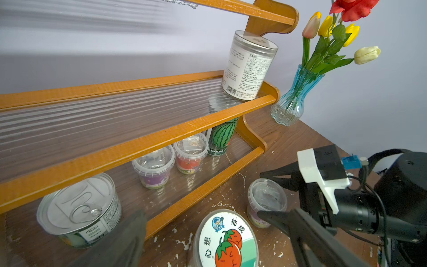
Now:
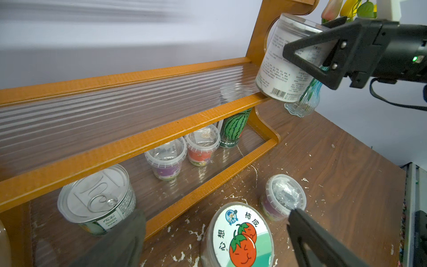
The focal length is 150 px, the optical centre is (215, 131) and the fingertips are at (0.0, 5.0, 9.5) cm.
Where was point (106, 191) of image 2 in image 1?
[90, 201]
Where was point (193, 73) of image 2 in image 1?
[182, 83]
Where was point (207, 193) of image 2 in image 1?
[195, 202]
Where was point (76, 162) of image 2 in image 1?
[60, 170]
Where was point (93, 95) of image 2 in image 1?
[80, 103]
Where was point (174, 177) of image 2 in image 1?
[162, 186]
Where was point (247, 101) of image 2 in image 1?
[234, 111]
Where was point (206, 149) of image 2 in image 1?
[194, 157]
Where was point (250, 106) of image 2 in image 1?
[237, 116]
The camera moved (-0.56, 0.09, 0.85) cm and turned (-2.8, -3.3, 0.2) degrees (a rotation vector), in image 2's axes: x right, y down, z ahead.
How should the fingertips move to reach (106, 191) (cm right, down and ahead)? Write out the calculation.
Same point in image 1: (90, 201)
Lens distortion: small
Corrected for the turn = (90, 201) rotated by (2.8, 3.3, -0.2) degrees = (107, 190)
Disparity in x = 107 - 106 = 1 px, too small to triangulate
Depth ~ 19.6 cm
Right of the camera ~ -14.3 cm
Down from the camera ~ 7.3 cm
Offset = (right, down, depth) - fingertips = (-14.3, 7.3, 19.6) - (0.0, 5.0, 9.5) = (-14.3, 2.3, 10.1) cm
Between the fingers? no
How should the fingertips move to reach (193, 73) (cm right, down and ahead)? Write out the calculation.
Same point in image 1: (182, 83)
Lens distortion: small
Corrected for the turn = (182, 83) rotated by (2.8, 3.3, -0.2) degrees = (190, 75)
Disparity in x = 190 - 193 = -3 px, too small to triangulate
Depth ~ 29.1 cm
Right of the camera ~ -4.2 cm
Down from the camera ~ -10.6 cm
Offset = (right, down, depth) - fingertips = (-4.2, -10.6, 29.1) - (0.0, 5.0, 9.5) = (-4.2, -15.6, 19.6) cm
Between the fingers? no
